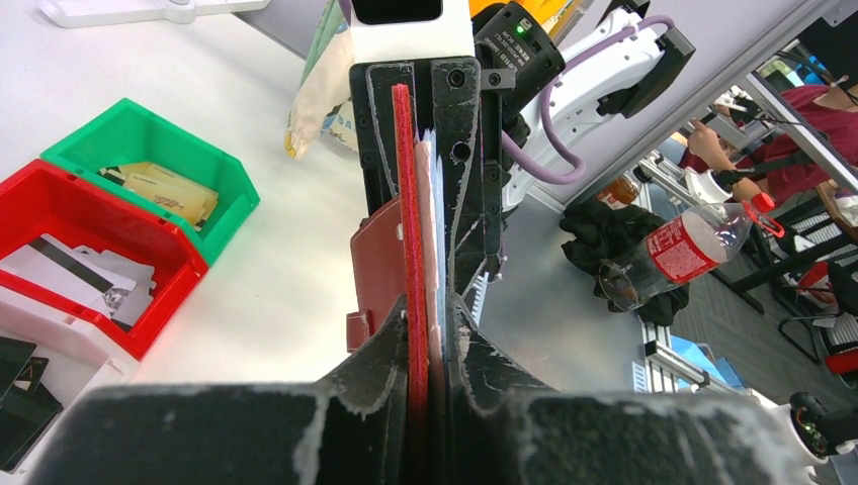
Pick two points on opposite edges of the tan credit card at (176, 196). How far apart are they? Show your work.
Physical span ≈ 8.8 cm
Edge pixels: (135, 174), (203, 211)
Apparent span = √((203 − 135)² + (211 − 174)²) = 77 px
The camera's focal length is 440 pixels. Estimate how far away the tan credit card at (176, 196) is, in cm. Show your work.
Depth = focal length × physical span / apparent span = 440 × 8.8 / 77 = 50.3 cm
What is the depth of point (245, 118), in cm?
66.5
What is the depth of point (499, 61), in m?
0.268
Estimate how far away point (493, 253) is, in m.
0.243
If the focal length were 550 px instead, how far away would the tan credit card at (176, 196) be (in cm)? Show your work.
Depth = focal length × physical span / apparent span = 550 × 8.8 / 77 = 62.9 cm
